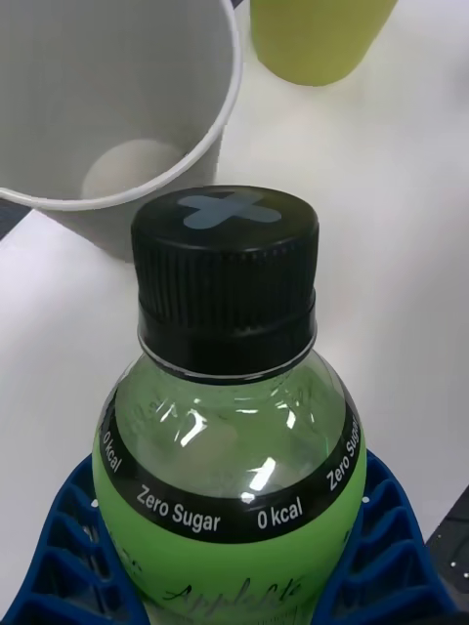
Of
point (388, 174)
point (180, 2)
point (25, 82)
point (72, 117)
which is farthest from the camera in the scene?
point (388, 174)

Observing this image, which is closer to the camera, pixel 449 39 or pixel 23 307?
pixel 23 307

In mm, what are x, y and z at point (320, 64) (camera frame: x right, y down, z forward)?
(105, -298, 453)

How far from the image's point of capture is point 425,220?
1.550 ft

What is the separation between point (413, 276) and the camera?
46.2cm

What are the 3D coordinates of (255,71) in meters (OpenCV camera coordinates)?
(0.029, -0.315, 0.493)

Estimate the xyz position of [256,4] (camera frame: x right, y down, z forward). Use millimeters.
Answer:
(26, -349, 427)

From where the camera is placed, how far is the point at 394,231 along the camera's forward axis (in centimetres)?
46.9

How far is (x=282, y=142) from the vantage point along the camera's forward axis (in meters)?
0.481

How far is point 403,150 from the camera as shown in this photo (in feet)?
1.591

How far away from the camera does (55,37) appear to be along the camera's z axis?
1.050ft

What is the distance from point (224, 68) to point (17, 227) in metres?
0.317

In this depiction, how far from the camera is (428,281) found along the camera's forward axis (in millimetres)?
462

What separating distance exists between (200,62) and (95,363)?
31.9cm

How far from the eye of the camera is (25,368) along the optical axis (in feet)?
1.420

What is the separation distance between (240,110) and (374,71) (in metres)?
0.187

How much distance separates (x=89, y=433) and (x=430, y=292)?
1.407 ft

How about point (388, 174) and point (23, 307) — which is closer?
point (23, 307)

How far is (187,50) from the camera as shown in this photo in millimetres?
318

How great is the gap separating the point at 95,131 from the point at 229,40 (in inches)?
9.54

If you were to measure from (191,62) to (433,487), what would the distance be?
49.9 centimetres

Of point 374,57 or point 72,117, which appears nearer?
point 72,117

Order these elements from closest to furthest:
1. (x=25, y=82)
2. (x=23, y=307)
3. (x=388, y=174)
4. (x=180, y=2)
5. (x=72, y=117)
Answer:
(x=180, y=2), (x=25, y=82), (x=72, y=117), (x=23, y=307), (x=388, y=174)
